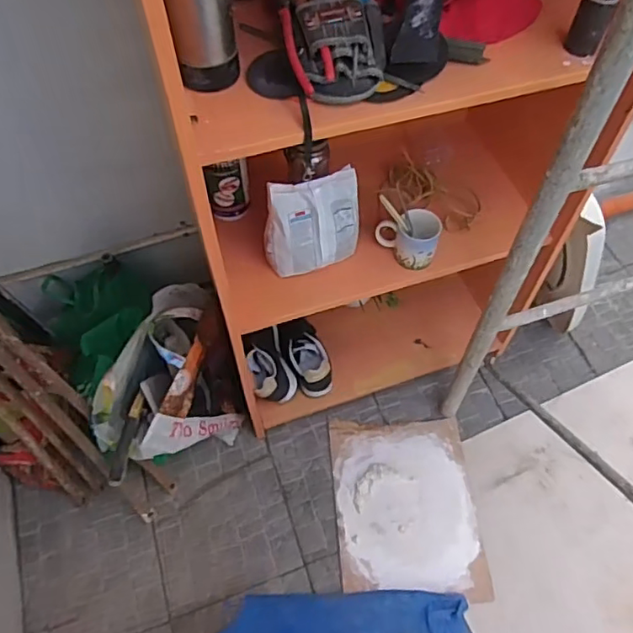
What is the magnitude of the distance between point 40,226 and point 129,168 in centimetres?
26.2

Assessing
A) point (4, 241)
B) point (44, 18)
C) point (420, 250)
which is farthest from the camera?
point (4, 241)

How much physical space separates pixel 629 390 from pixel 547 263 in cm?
50.2

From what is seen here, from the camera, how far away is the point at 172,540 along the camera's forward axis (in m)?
1.338

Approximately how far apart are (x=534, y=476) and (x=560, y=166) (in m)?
0.935

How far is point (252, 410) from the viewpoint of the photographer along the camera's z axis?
1325mm

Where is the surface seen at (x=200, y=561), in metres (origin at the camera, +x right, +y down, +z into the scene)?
(-0.252, 0.538, 1.308)

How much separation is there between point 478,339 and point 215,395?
1.992 ft

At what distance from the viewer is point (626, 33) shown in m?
0.555

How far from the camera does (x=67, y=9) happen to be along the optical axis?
1.248 metres

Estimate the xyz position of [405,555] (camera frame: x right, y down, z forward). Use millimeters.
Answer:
(201, 534, 1300)

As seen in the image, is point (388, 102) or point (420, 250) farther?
point (420, 250)

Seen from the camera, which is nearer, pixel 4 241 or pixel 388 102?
pixel 388 102

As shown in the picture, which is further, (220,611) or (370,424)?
(370,424)

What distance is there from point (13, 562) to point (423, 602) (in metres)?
0.880

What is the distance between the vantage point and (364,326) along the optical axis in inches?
57.52

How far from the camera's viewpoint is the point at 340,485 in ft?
4.568

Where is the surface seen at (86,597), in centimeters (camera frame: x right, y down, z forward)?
(-49.0, 59.9, 129.2)

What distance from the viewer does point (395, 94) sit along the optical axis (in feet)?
2.440

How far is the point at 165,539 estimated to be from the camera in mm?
1342

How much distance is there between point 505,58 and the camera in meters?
0.781

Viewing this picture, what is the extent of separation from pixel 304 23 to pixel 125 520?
114.2 cm

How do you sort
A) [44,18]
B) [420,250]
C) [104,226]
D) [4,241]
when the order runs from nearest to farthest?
[420,250]
[44,18]
[4,241]
[104,226]
